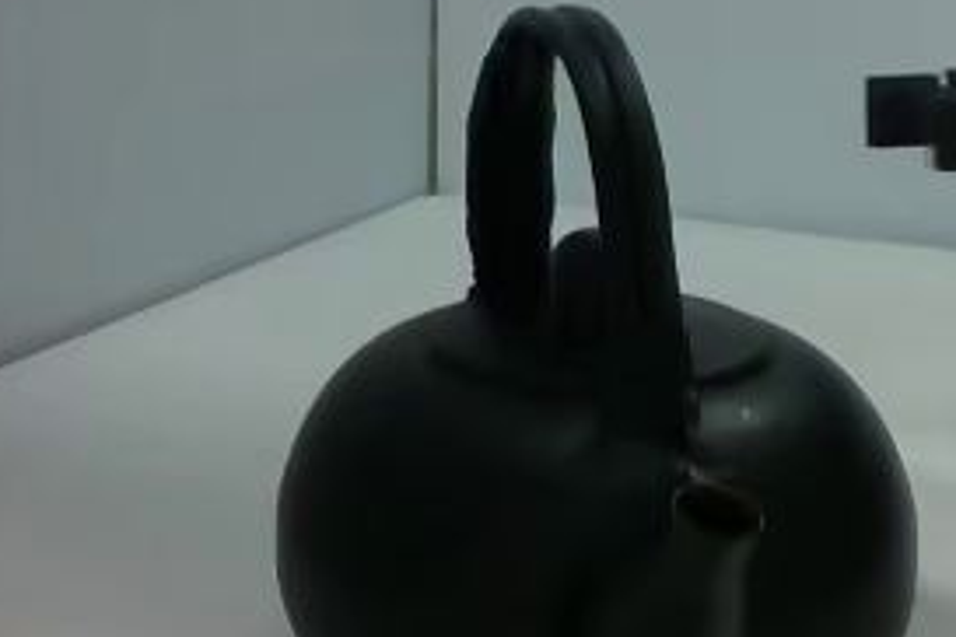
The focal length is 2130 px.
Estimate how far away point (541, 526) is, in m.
0.383
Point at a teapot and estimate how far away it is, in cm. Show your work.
Pixel: (597, 554)
Opposite edges: (386, 333), (912, 596)
Size in pixels = √((912 − 386)² + (596 − 333)²) = 588 px
Real size ≈ 11.4 cm
Distance = focal length × real size / size in pixels = 2130 × 11.4 / 588 = 41.3 cm
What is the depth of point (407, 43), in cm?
94.1
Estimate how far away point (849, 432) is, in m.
0.402
